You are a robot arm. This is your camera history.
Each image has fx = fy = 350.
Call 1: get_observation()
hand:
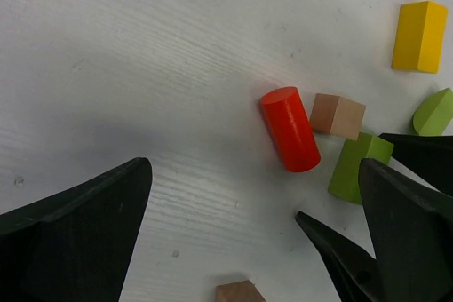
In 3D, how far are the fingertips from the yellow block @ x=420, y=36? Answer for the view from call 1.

About 18.0 cm straight-line.

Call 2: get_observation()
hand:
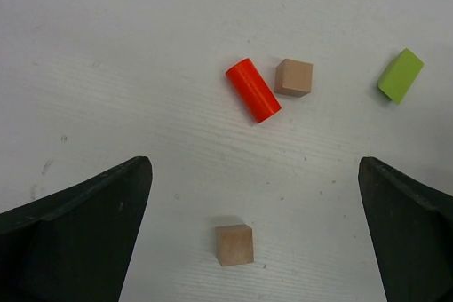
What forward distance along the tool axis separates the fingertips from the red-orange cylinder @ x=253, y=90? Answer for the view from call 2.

That'd be 12.3 cm.

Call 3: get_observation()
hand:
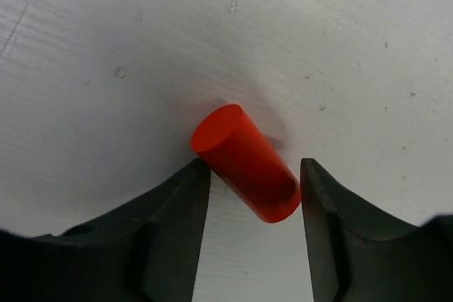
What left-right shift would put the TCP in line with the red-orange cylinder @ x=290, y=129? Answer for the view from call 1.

Best guess: 2.1 cm right.

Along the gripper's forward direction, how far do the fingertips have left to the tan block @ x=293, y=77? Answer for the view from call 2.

13.7 cm forward.

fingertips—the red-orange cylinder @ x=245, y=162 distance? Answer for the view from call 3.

Roughly 2.1 cm.

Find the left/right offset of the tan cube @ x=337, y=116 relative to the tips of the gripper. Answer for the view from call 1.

5.2 cm right, roughly.

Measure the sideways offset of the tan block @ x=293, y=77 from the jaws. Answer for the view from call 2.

Maybe 2.8 cm right.

